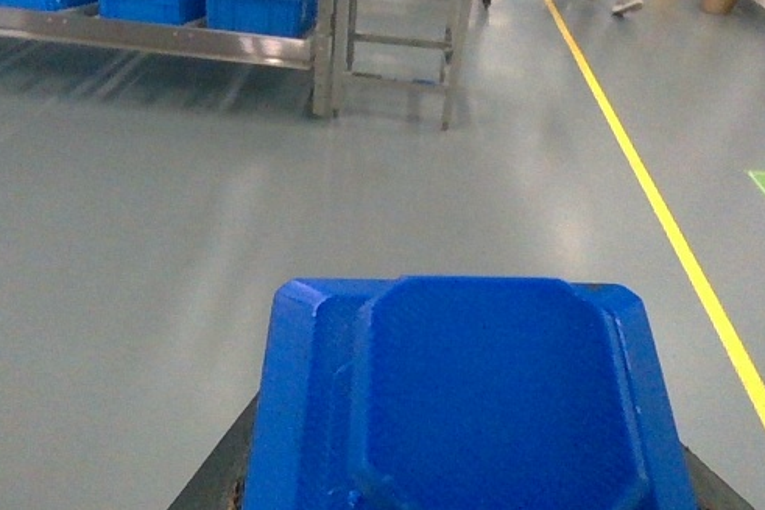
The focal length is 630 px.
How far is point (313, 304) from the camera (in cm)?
7.4
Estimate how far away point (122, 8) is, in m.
2.267
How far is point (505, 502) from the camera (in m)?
0.061
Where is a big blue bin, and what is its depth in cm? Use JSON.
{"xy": [468, 459], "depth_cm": 6.3}
